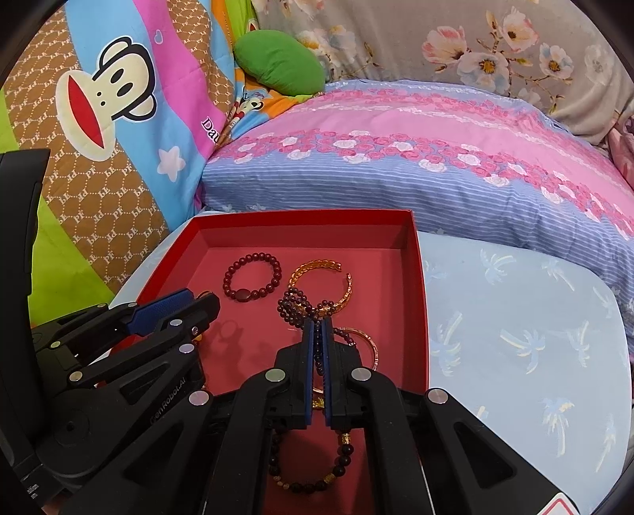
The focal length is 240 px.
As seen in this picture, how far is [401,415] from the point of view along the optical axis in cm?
5.7

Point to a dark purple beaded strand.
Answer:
[295, 306]

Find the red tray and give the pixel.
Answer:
(416, 277)

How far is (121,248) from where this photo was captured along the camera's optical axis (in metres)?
0.27

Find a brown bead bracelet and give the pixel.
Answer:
[313,463]

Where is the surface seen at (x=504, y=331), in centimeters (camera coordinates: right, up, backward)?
(15.7, -5.5, -15.7)

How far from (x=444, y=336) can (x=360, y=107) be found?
1.888 ft

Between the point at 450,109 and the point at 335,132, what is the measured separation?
1.241ft

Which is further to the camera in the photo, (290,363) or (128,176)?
(128,176)

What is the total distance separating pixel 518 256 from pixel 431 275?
116 millimetres

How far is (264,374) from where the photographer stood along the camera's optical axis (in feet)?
0.25

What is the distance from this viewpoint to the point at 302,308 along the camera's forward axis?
0.14 metres

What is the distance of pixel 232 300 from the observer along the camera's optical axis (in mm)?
230

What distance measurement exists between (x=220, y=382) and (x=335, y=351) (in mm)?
132

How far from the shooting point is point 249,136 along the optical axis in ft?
1.54

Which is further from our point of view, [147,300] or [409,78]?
[409,78]

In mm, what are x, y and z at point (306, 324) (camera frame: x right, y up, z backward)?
(-6, -28, -118)

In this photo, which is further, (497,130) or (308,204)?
(497,130)

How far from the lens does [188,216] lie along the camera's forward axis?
390 millimetres

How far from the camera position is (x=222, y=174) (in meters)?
0.38
